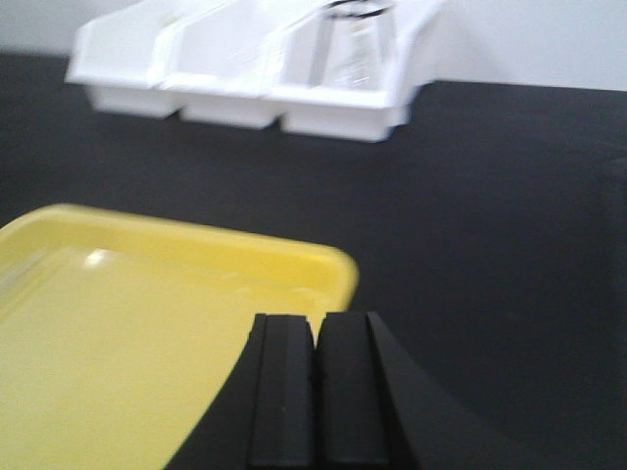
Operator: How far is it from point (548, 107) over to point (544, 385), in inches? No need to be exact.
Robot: 17
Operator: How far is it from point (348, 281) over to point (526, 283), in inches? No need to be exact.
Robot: 6
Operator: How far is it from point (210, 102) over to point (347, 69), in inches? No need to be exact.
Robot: 7
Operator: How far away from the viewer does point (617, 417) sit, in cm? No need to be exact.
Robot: 29
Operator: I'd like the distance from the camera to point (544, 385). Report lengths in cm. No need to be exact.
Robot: 31
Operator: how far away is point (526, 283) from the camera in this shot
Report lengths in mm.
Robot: 380
